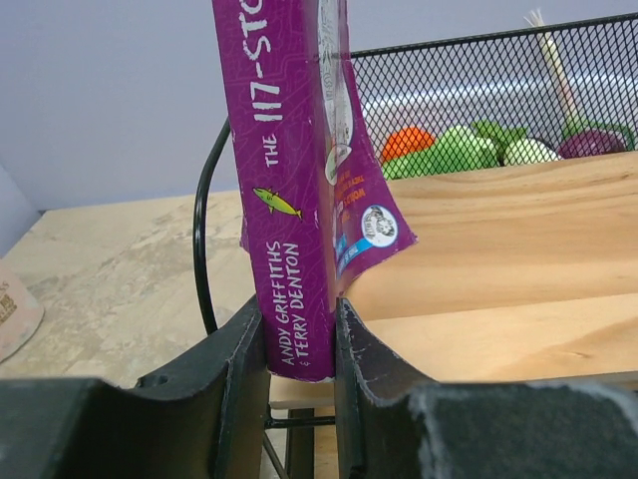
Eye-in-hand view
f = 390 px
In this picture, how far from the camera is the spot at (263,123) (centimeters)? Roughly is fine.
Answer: 10
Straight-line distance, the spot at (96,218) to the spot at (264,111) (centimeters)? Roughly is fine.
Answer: 59
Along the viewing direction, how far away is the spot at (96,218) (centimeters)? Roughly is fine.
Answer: 59
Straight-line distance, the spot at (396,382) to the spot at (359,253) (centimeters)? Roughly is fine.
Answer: 13
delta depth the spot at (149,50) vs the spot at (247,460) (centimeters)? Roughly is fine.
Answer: 39
